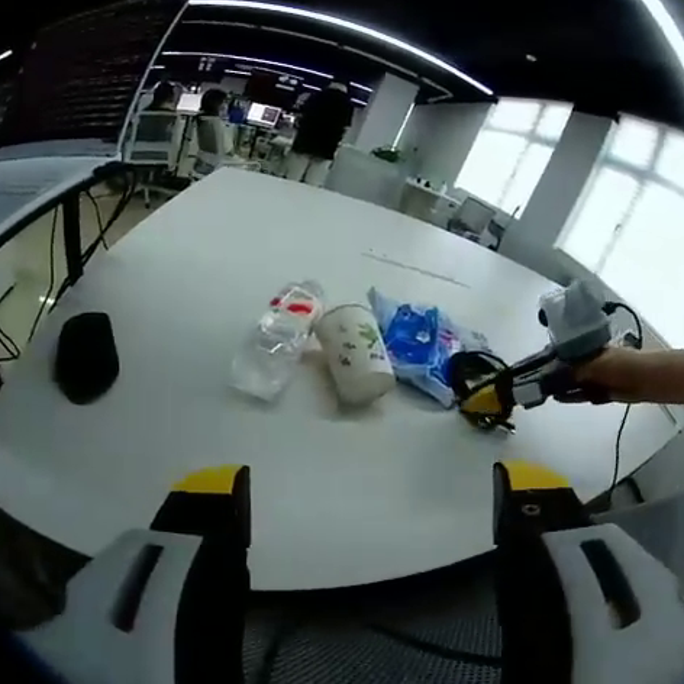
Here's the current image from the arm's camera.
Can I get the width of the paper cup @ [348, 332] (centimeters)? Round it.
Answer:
Looks like 5 centimeters.
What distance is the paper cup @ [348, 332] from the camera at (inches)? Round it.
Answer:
It's about 11 inches away.
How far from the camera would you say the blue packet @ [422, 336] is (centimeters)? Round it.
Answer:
Approximately 39 centimeters.
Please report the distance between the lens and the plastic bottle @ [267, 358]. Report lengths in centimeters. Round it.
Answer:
Estimated at 26 centimeters.
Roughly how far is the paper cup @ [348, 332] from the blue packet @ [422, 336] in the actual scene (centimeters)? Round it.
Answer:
~13 centimeters
